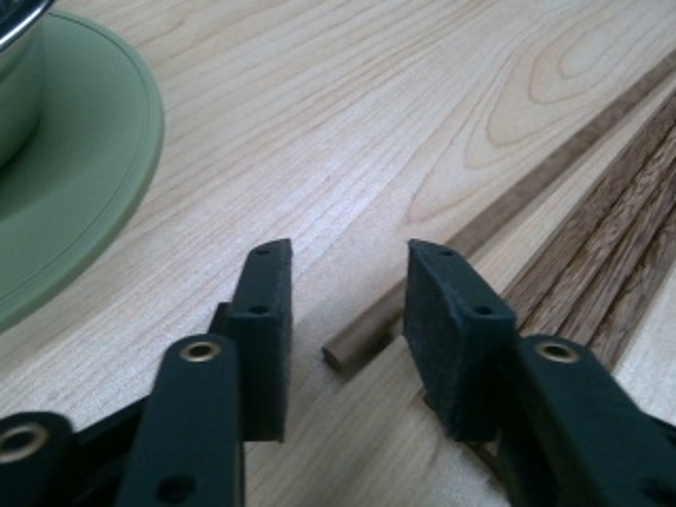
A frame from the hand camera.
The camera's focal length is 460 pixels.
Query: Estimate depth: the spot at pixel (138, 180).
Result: 13.2 cm
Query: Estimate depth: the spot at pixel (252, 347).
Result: 7.1 cm
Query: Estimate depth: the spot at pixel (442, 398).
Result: 7.9 cm
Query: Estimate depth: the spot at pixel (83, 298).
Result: 11.4 cm
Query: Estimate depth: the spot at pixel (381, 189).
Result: 14.2 cm
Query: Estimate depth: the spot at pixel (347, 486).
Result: 9.6 cm
